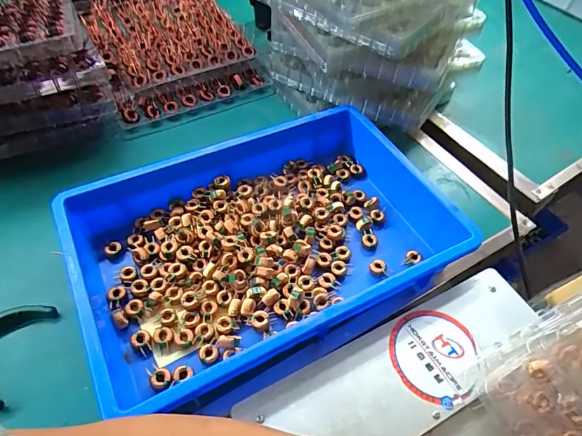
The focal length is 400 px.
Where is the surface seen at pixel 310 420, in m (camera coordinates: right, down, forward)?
(0.019, 0.192, 0.374)

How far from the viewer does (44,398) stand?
1.345 feet

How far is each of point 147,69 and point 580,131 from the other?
32.46 inches

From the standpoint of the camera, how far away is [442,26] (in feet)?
2.007

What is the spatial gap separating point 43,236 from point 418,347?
500 millimetres

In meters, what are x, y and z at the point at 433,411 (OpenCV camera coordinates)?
(0.137, 0.187, 0.382)

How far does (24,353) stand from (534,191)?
2.356ft

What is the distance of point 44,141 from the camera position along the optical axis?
580mm

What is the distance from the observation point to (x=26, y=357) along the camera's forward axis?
1.424ft

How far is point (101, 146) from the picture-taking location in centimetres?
64.0

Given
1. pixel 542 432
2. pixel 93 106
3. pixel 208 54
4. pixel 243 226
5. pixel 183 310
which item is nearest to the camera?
pixel 542 432

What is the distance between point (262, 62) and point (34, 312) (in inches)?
21.46

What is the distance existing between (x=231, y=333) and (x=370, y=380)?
158mm

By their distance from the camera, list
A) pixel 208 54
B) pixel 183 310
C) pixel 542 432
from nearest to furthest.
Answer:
1. pixel 542 432
2. pixel 183 310
3. pixel 208 54

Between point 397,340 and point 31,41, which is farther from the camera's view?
point 31,41

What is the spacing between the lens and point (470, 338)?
42.7 centimetres

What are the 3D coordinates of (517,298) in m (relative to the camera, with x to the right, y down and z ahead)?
(0.260, 0.093, 0.457)

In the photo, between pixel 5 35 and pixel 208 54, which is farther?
pixel 208 54

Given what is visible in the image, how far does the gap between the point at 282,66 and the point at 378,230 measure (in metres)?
0.358

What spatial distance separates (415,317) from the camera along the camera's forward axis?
0.441 meters

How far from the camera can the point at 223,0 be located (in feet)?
2.913

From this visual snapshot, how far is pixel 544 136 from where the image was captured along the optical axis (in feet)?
2.599

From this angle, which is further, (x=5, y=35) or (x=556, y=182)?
(x=556, y=182)
